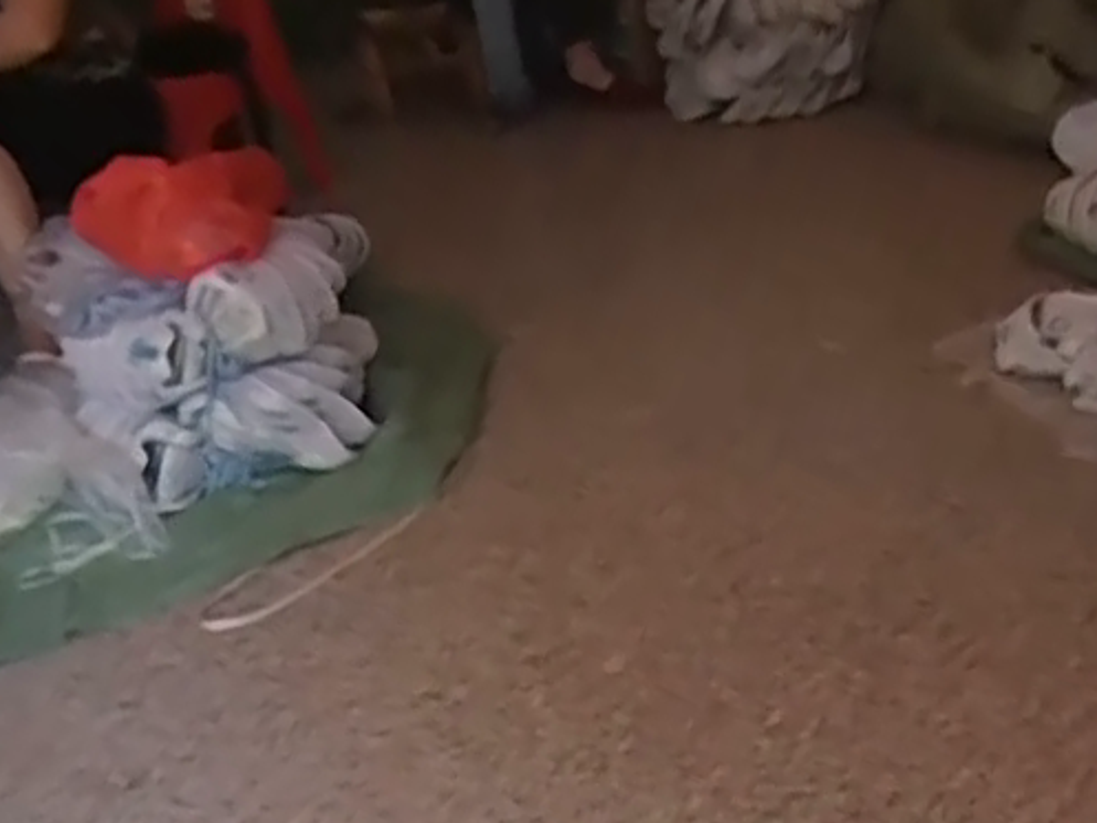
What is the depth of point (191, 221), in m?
1.501
